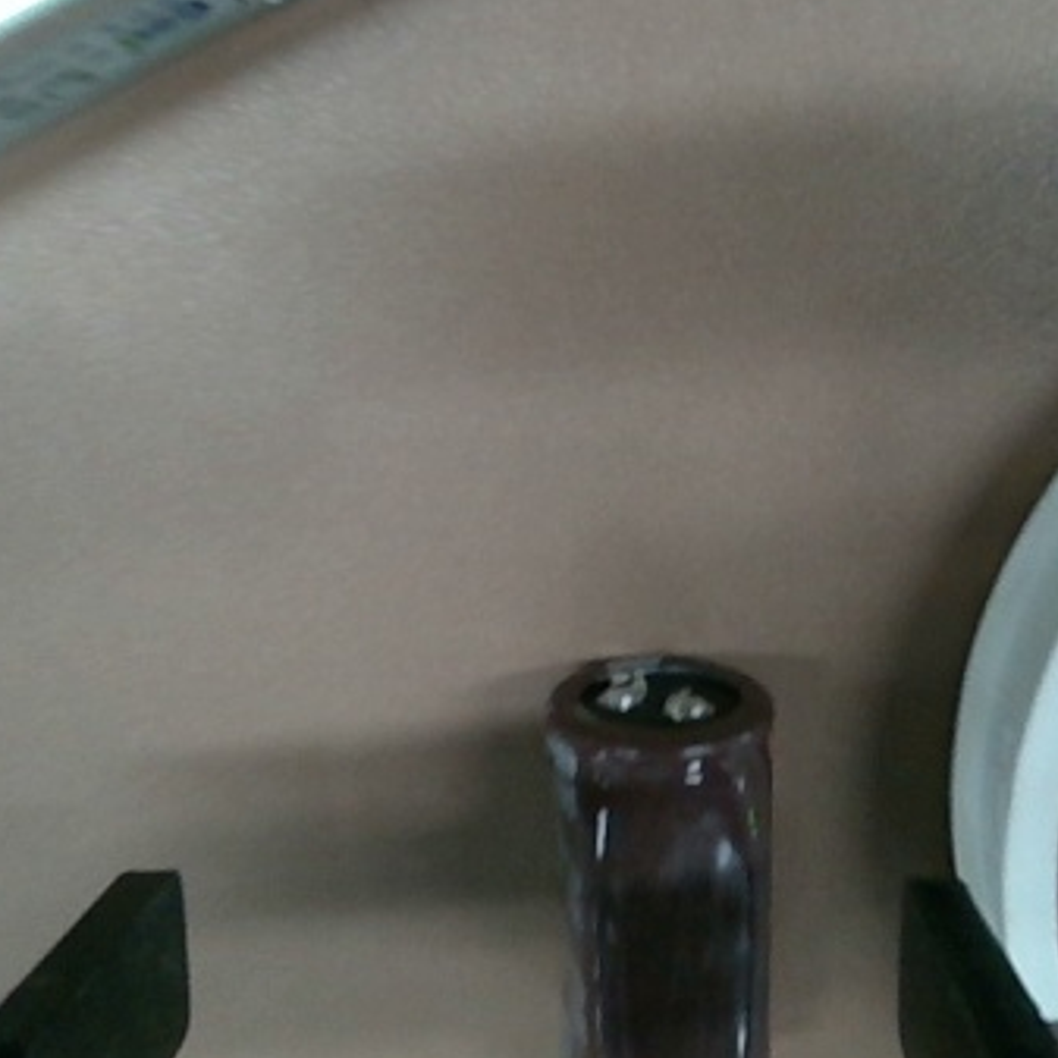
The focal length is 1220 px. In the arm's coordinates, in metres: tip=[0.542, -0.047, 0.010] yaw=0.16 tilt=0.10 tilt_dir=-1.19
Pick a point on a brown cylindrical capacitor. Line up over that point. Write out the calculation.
Brown cylindrical capacitor: at (663, 905)
Where the gripper would land: (547, 881)
Offset right in the image ≈ 0.016 m
Offset up in the image ≈ 0.012 m
Image right, in the arm's axes = (cos(yaw), sin(yaw)) = (cos(0.16), sin(0.16)) = (0.987, 0.159)
Image up, in the arm's axes = (-sin(yaw), cos(yaw)) = (-0.159, 0.987)
Move = offset right * image right + offset up * image up = 0.016 * (0.987, 0.159) + 0.012 * (-0.159, 0.987) = (0.014, 0.014) m
New position = tip + move = (0.542, -0.047) + (0.014, 0.014) = (0.556, -0.033) m
Length of the move = sqrt(0.014^2 + 0.014^2) = 0.01980 m
Already lined up (within 0.02 m)? 0.01980 < 0.02, so yes
